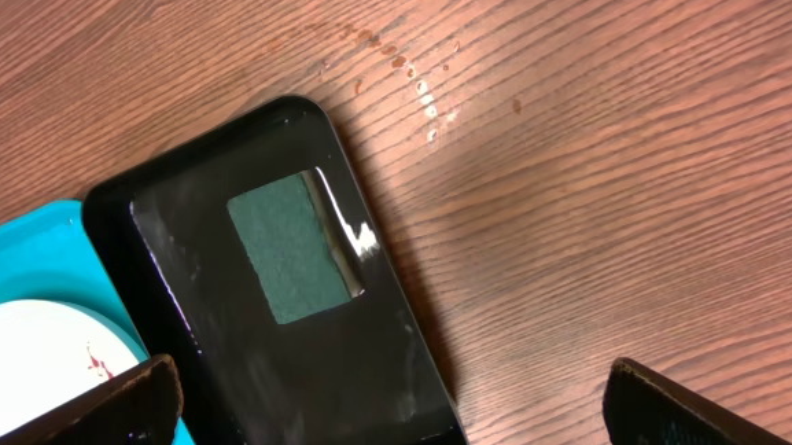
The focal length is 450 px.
The forward distance from the fingertips along the gripper's pointing direction to the teal tray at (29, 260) is 23.3 cm.
To be in line with the teal tray, the fingertips should slide 29.0 cm left.
For the fingers to line up with the white plate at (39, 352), the hand should shift 29.2 cm left.
The fingertips would draw level with the white plate after a forward move of 21.1 cm.
